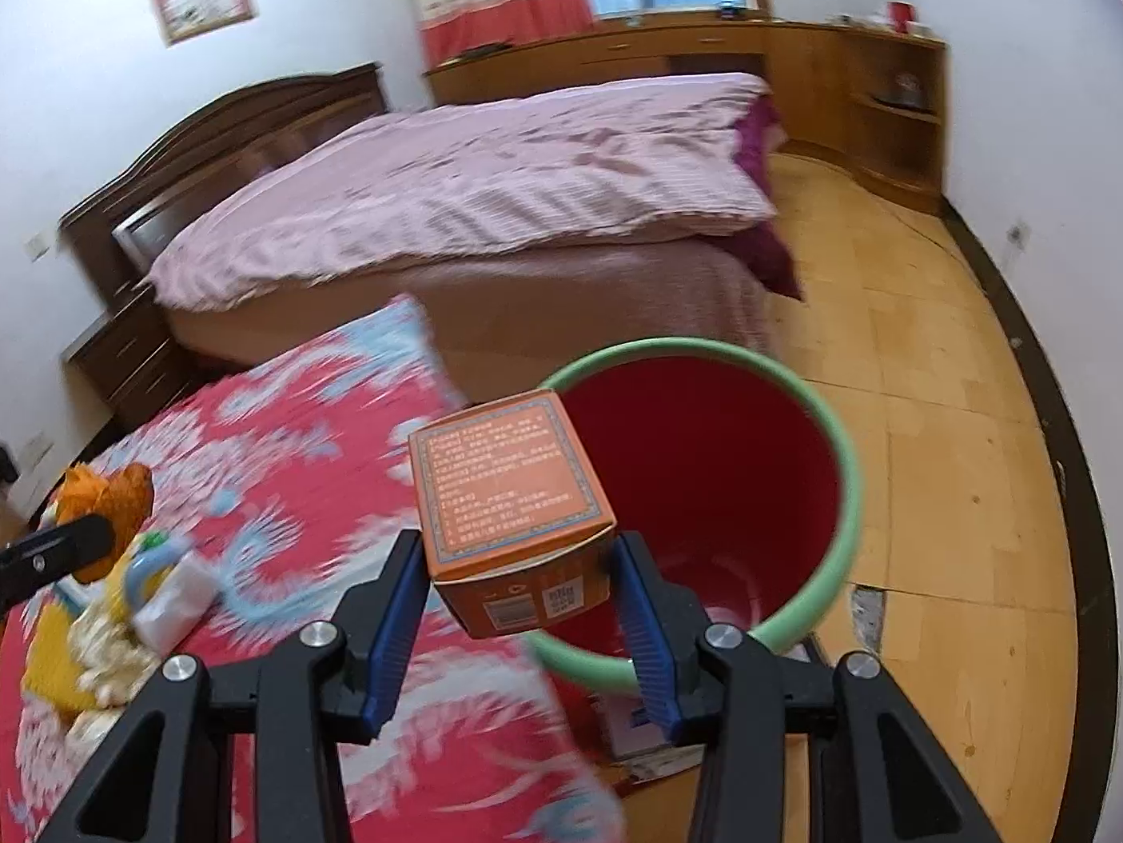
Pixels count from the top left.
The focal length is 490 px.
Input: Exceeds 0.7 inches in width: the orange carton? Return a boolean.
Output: True
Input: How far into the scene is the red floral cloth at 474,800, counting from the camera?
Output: Depth: 5.9 inches.
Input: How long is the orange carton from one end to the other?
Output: Roughly 2.5 inches at its longest.
